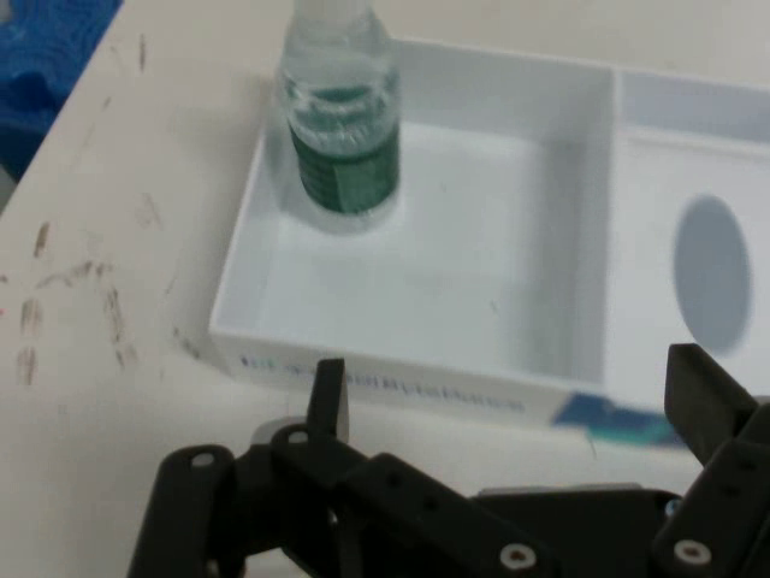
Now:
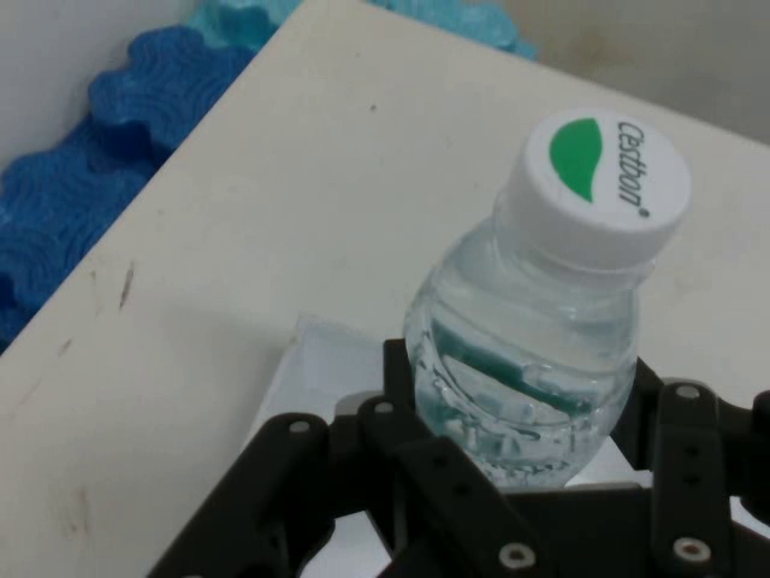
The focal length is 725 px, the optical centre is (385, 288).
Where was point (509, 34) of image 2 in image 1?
out of view
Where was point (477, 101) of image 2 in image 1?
out of view
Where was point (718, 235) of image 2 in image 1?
out of view
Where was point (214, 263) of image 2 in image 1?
[209, 29]
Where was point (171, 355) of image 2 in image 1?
[192, 100]
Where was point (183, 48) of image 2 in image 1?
out of view
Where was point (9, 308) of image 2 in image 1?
[42, 108]
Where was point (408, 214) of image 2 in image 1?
out of view
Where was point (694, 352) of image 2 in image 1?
[599, 46]
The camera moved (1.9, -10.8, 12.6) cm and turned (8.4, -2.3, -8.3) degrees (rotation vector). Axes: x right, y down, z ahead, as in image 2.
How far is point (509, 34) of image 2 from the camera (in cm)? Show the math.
Same point in image 1: out of view, so can't triangulate
Depth by eye ≈ 77.4 cm
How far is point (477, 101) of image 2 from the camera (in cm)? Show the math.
Same point in image 1: out of view, so can't triangulate
Depth by eye ≈ 51.6 cm
